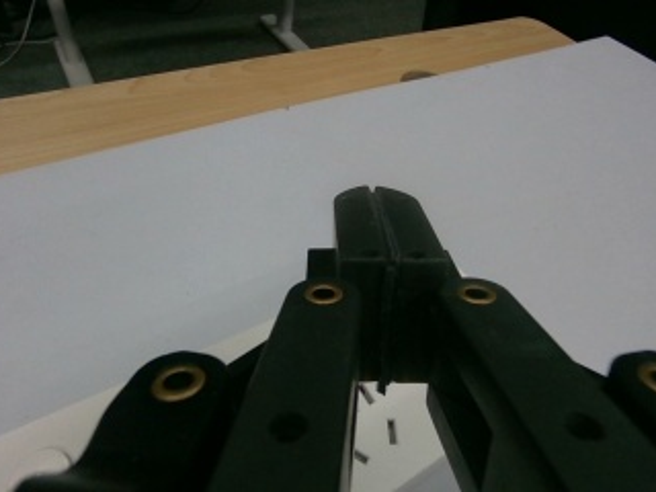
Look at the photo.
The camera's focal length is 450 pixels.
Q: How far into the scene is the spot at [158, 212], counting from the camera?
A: 225 mm.
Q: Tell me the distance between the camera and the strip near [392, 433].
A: It's 138 mm away.
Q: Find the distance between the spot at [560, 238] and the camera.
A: The spot at [560, 238] sits about 254 mm away.
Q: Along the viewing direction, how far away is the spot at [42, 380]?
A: 165 mm or so.
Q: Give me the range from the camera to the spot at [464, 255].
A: Looks like 236 mm.
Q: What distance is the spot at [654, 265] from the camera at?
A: The spot at [654, 265] sits about 251 mm away.
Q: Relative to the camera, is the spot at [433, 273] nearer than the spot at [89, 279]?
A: Yes
